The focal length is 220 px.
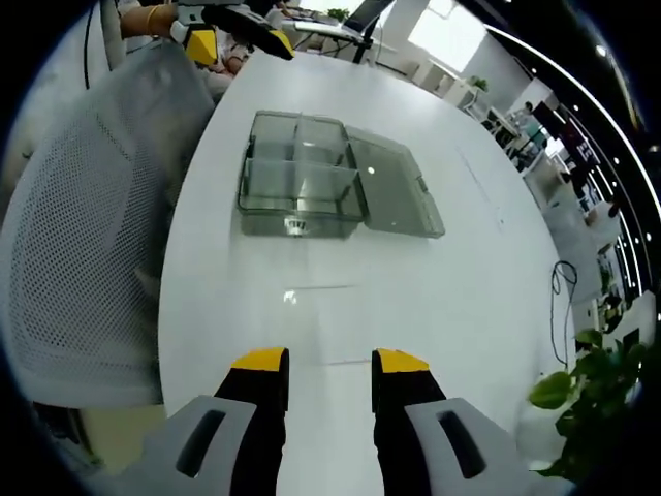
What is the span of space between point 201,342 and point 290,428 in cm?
10.5

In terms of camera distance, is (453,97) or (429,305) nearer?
(429,305)

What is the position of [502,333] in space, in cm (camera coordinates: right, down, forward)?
(27.5, 12.9, 25.3)

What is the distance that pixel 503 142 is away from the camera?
99.87 inches

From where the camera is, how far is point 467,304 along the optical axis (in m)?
0.251

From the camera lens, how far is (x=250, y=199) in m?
0.220

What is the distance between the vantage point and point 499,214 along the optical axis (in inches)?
15.83

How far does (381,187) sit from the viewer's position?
9.83 inches

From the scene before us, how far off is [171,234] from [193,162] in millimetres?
105

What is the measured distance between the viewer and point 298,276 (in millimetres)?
203

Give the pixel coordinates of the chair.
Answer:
(72, 228)

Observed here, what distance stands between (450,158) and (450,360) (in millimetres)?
433

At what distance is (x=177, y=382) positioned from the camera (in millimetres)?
125

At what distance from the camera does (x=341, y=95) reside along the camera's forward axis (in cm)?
40.4

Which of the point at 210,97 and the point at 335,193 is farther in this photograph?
the point at 210,97

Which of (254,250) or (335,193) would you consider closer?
(254,250)

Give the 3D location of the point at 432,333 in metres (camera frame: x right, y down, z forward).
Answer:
(0.114, 0.091, 0.217)

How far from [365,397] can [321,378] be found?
4.6 centimetres
